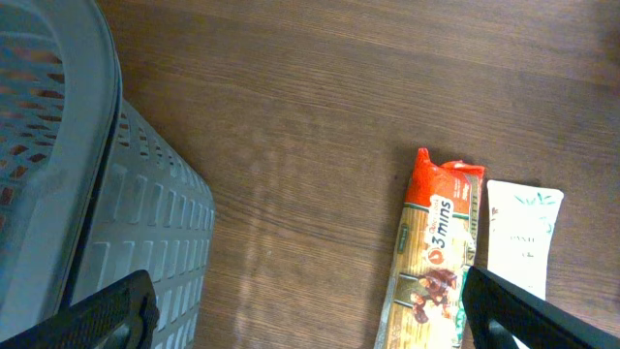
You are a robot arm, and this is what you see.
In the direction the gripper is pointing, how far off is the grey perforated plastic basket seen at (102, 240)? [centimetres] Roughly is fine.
5
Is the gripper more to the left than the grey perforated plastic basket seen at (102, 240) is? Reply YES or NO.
NO
